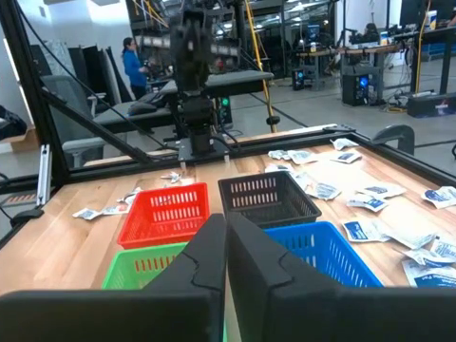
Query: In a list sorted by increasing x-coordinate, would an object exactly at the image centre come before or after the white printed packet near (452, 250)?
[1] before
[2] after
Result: 1
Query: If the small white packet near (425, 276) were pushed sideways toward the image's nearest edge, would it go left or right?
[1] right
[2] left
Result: 1
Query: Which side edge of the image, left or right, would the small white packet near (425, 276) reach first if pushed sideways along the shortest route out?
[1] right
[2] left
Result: 1
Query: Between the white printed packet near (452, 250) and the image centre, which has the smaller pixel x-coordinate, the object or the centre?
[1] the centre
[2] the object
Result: 1
